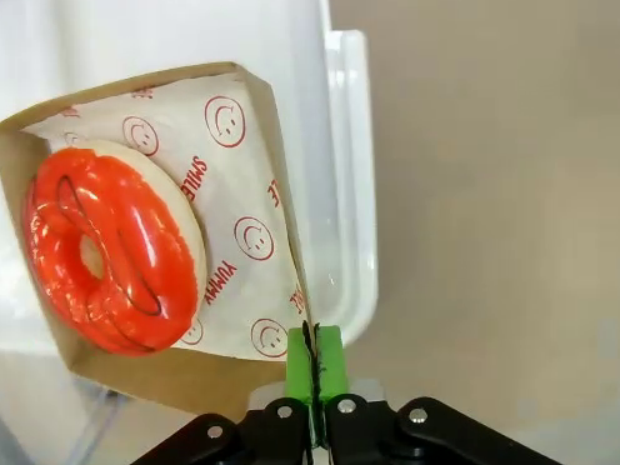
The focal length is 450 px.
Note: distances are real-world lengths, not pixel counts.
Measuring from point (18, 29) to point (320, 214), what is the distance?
0.693 feet

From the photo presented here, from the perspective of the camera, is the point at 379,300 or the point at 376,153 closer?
the point at 376,153

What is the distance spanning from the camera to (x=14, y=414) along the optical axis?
324 millimetres

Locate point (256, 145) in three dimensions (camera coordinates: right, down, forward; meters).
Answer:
(-0.017, -0.028, 0.143)

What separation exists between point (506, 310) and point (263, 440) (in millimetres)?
241

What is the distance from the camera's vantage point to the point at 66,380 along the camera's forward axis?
0.305 m

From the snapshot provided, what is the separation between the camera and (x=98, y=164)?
0.142 metres

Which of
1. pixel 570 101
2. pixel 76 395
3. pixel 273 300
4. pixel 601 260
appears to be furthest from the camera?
pixel 76 395

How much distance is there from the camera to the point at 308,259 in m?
0.261

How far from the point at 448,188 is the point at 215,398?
169mm

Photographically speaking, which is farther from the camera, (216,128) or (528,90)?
(528,90)

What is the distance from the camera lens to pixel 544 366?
0.307m

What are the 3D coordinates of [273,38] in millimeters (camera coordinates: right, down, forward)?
(-18, -99, 216)

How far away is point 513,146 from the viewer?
0.803 ft

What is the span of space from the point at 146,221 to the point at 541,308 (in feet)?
0.874

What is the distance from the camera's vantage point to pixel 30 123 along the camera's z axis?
0.163 metres

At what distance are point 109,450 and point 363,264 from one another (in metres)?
0.279

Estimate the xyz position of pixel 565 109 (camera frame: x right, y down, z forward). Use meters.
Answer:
(0.154, -0.072, 0.236)

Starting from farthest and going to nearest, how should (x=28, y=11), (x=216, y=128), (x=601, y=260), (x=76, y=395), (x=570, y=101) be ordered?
1. (x=76, y=395)
2. (x=601, y=260)
3. (x=570, y=101)
4. (x=28, y=11)
5. (x=216, y=128)

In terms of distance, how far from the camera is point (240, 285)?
0.560 feet

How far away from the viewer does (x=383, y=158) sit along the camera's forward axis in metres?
0.246

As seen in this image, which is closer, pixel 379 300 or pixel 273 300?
pixel 273 300

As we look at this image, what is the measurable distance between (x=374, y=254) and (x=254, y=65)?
0.118m
